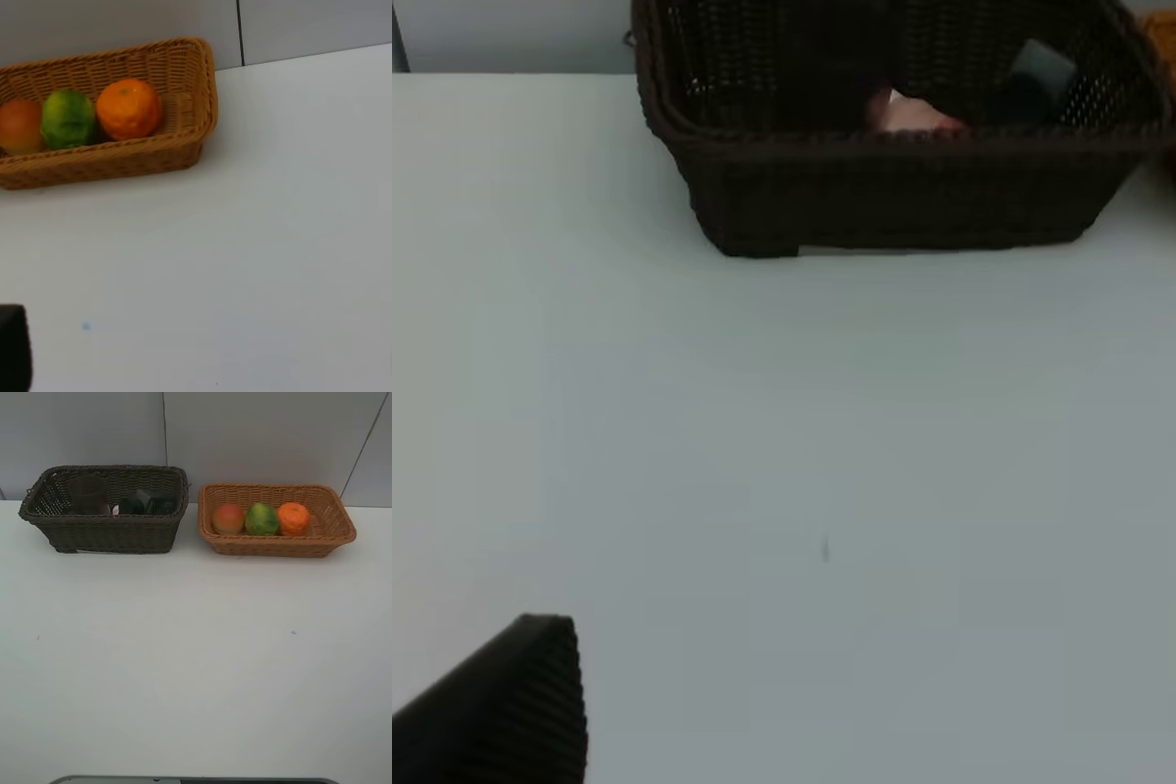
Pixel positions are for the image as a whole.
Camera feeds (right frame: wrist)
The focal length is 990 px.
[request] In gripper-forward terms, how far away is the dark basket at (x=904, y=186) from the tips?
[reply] About 17.0in along the axis.
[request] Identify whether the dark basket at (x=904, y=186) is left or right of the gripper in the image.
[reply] Easy: right.
